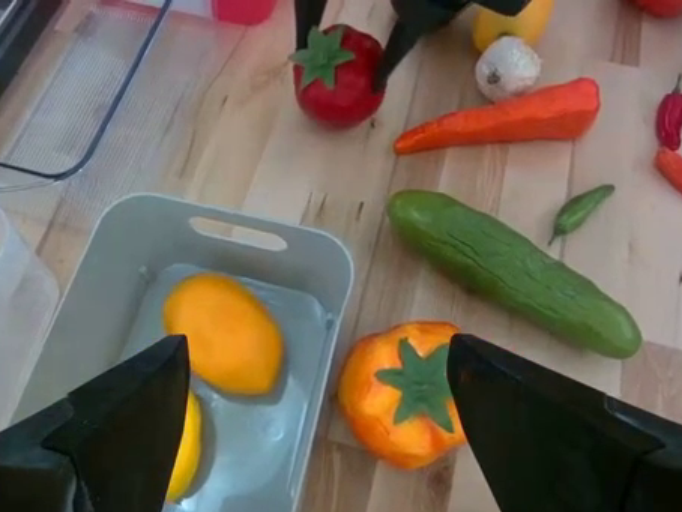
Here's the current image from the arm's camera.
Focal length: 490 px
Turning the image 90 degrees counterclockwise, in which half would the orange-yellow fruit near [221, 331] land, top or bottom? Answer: Bottom
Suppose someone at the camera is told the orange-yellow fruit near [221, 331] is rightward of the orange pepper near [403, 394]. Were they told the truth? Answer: No
